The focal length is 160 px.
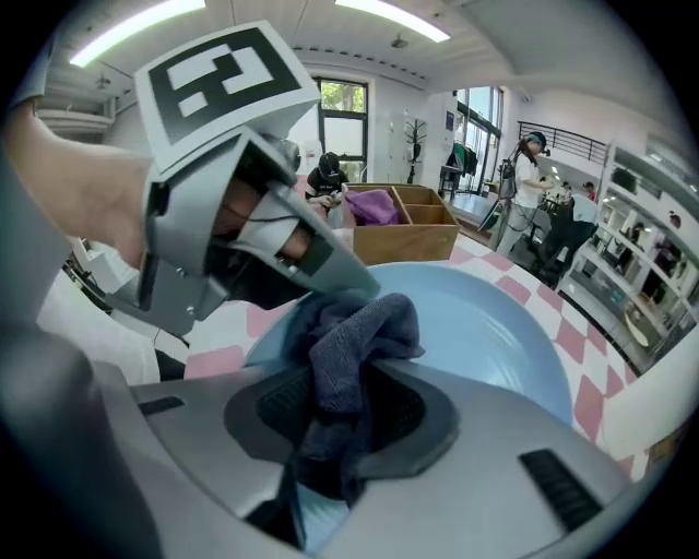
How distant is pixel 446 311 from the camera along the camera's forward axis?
0.14 meters

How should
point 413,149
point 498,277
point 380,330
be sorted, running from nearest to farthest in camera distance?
point 380,330
point 498,277
point 413,149

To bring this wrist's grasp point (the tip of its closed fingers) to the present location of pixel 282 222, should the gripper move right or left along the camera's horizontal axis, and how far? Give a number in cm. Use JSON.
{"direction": "left", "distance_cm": 2.2}

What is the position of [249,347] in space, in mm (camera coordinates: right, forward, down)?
(-105, 157, 80)

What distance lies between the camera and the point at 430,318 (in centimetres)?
13.7

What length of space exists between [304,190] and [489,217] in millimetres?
1987

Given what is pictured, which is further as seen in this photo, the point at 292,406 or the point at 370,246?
the point at 370,246

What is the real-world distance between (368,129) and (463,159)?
92.77 inches

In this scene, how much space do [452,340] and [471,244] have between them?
34.2cm

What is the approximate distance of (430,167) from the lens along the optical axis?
2.72 metres

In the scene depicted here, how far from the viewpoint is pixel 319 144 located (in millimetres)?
2113

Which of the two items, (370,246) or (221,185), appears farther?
(370,246)

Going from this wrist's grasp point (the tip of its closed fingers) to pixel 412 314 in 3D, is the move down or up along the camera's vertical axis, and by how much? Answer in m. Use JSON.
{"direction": "up", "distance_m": 0.027}

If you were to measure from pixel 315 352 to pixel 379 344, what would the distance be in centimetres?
3.7

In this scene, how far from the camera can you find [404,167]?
8.232 feet

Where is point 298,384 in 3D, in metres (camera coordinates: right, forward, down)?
(-0.022, 0.067, 0.051)

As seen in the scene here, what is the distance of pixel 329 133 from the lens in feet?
7.78

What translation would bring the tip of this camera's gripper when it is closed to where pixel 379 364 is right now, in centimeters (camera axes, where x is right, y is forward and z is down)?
(2.4, -3.1, -0.8)

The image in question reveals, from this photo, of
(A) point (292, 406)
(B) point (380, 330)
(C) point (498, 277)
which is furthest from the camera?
(C) point (498, 277)

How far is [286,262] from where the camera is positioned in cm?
8.3

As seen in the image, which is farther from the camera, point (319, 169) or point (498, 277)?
point (319, 169)

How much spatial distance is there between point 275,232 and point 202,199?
3.4cm

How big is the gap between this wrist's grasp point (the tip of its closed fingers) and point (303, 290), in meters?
0.05

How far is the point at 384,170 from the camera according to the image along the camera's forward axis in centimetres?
255.7

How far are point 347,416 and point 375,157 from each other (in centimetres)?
343.8

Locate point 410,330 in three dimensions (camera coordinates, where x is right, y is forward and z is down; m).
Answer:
(0.040, 0.098, 0.035)

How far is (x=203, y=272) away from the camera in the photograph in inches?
2.55
